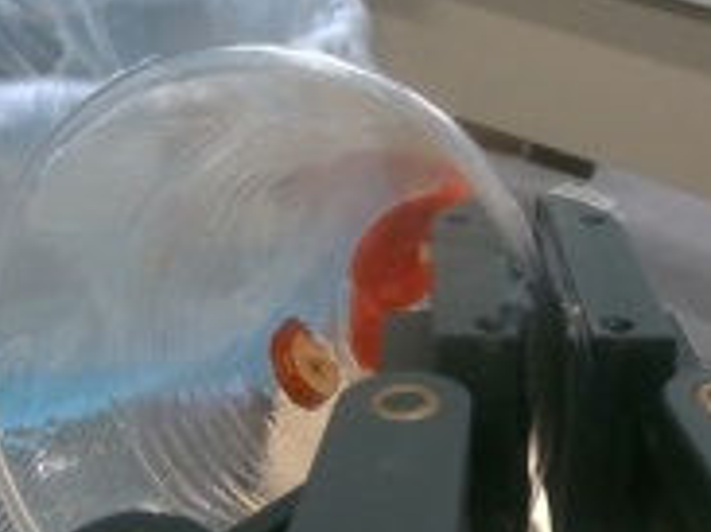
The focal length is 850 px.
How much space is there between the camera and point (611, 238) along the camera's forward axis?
94mm

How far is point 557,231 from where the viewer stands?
0.10 meters

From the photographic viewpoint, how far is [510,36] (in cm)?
158.5

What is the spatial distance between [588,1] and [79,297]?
4.891 feet

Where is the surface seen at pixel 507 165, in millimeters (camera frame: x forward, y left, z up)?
(2290, -422, 281)

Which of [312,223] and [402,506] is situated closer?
[402,506]

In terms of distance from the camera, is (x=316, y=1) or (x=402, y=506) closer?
(x=402, y=506)

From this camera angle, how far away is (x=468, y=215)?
11.0 centimetres

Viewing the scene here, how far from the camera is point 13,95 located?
18.4 centimetres

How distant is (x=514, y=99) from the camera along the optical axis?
5.400 ft

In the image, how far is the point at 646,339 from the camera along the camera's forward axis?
7.5cm

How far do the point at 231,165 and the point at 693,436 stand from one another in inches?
4.17

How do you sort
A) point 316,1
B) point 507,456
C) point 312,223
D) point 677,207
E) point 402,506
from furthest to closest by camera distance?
point 677,207, point 316,1, point 312,223, point 507,456, point 402,506

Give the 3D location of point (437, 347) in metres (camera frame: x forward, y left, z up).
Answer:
(0.081, -0.008, -0.008)

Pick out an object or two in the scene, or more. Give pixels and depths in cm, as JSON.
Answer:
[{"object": "cup", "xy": [203, 304], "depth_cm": 16.8}]

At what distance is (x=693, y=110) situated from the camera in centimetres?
147.1

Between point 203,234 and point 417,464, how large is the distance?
105 mm
